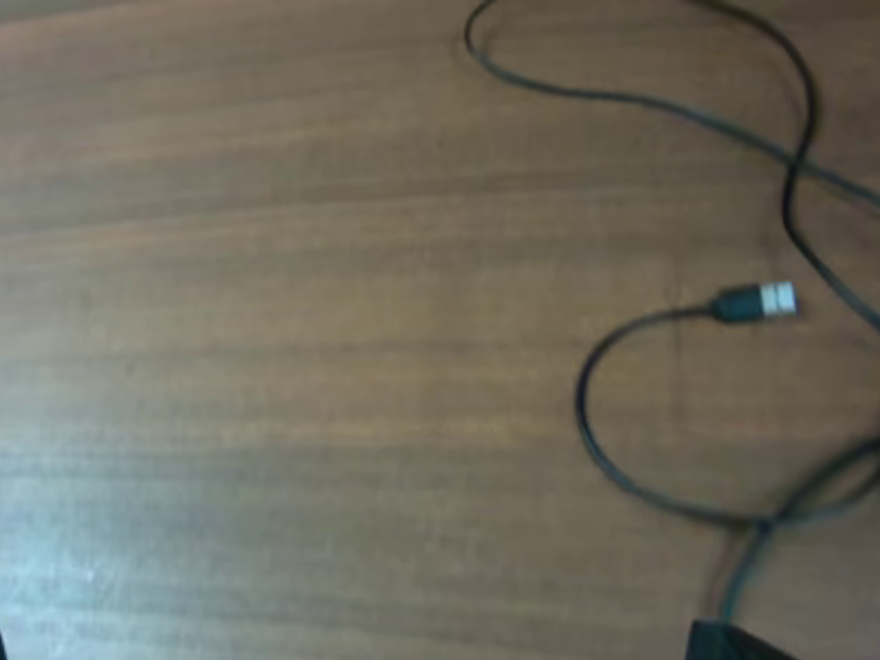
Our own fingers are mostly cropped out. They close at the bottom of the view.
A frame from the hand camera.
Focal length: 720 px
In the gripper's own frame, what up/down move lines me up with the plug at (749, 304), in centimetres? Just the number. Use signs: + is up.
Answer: -2.5
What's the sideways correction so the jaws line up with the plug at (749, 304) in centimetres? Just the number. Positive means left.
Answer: -17.6
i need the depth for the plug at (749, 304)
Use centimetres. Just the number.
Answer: 31.8
